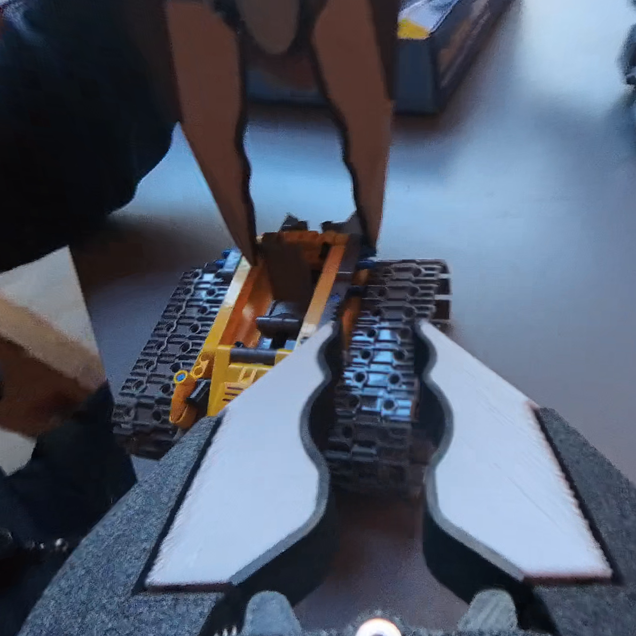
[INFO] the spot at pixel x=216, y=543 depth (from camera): 3 inches
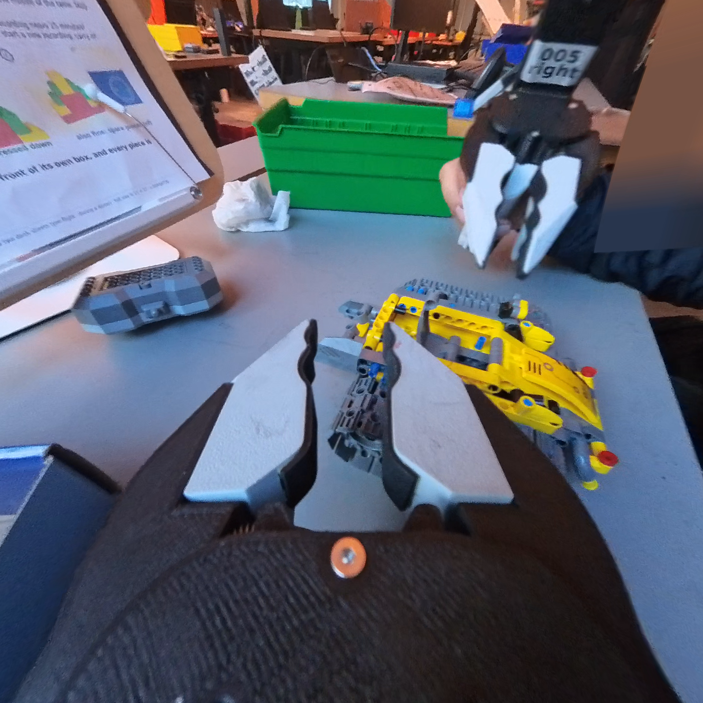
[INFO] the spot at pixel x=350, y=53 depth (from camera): 35 inches
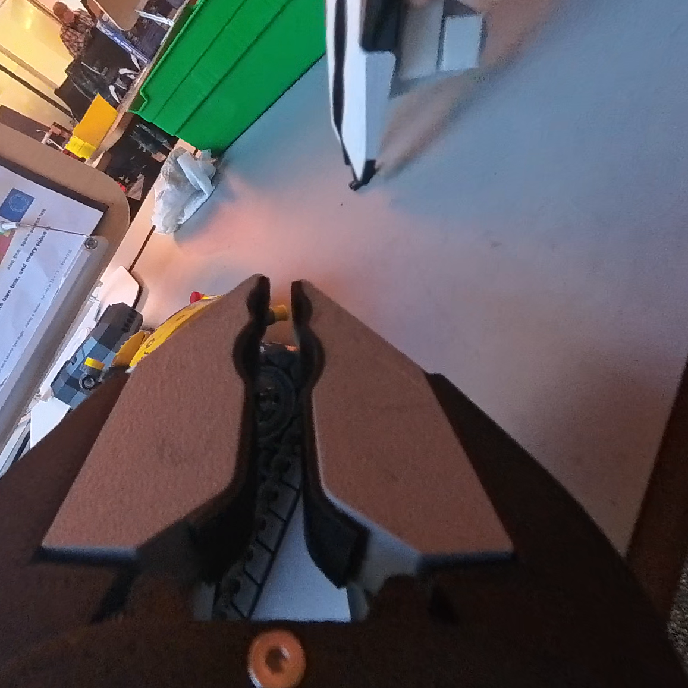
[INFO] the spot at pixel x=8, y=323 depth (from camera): 16 inches
